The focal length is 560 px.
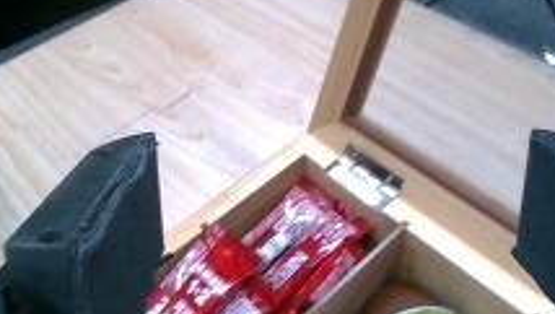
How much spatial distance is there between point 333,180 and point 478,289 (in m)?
0.089

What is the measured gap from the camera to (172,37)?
1.668 feet

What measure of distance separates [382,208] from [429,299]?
5.0cm

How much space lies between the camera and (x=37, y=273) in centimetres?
6.7

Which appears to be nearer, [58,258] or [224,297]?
[58,258]

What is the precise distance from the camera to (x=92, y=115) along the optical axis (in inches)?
17.60

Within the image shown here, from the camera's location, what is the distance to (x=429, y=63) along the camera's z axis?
0.895 ft

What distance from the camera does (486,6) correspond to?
25.8cm

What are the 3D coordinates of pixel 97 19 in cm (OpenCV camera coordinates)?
(-17.3, -13.2, 53.7)

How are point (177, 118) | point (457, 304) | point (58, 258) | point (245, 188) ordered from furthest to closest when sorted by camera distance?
point (177, 118), point (245, 188), point (457, 304), point (58, 258)

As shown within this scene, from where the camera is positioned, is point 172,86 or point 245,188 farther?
point 172,86

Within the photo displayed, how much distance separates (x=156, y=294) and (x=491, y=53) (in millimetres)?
191

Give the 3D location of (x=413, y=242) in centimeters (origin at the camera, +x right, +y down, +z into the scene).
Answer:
(6.5, 4.1, 27.1)

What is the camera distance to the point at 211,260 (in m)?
0.259

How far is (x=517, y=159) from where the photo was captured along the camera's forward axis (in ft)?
0.831

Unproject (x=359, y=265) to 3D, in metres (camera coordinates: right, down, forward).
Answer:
(0.037, 0.049, 0.258)

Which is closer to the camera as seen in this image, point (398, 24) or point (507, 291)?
point (507, 291)

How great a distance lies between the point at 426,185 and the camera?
10.71 inches

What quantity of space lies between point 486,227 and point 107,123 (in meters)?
0.298

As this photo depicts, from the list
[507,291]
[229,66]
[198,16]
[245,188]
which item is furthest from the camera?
[198,16]

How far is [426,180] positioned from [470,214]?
0.026m

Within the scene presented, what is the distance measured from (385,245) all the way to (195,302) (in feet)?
0.294

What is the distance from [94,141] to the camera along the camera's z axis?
428mm
